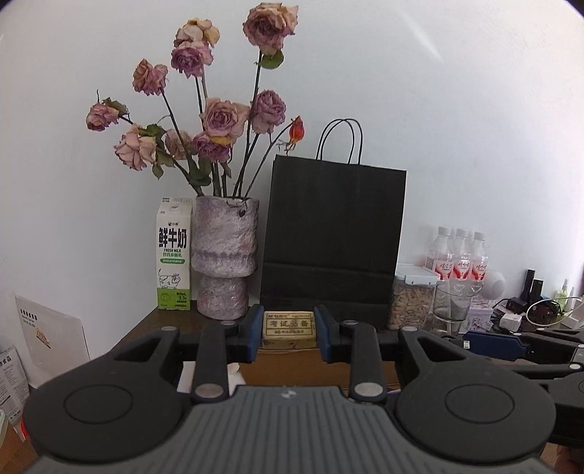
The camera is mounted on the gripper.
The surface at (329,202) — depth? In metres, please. About 0.488m.
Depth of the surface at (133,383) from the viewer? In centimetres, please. About 5.5cm.
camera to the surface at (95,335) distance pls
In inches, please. About 25.4in.
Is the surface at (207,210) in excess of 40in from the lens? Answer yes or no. No.
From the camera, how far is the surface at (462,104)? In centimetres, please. About 54.2cm.
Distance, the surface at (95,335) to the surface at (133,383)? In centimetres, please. About 84.5cm.
